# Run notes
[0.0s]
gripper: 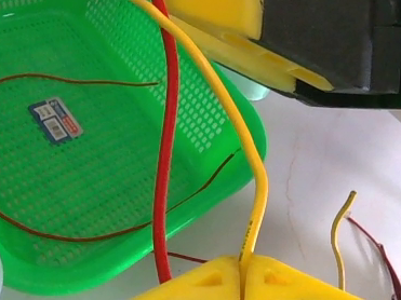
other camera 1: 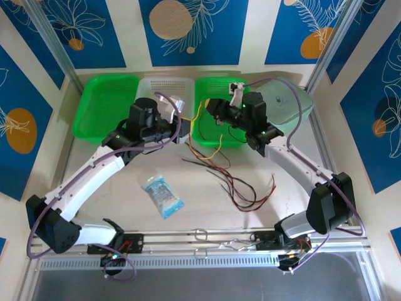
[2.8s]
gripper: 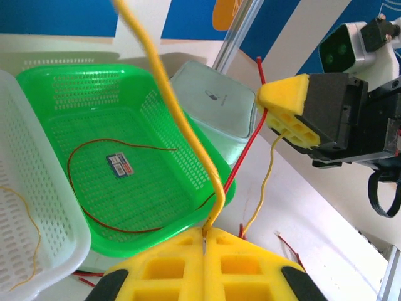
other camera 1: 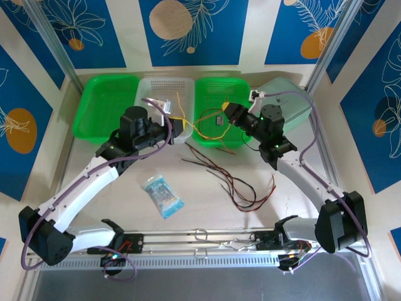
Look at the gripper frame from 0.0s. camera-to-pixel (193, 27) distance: 14.1 centimeters
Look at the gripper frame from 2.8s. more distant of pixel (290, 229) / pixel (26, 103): Pixel (290, 229)
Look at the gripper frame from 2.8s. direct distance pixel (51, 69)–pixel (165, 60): 32.2 centimeters
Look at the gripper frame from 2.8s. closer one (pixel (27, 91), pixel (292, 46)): Pixel (27, 91)
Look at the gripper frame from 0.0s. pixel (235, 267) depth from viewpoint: 8.6 centimeters
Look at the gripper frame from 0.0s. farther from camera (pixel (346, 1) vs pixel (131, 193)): Pixel (131, 193)
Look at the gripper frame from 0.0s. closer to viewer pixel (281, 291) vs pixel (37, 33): Pixel (281, 291)
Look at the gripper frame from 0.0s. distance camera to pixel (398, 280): 47.0 centimeters
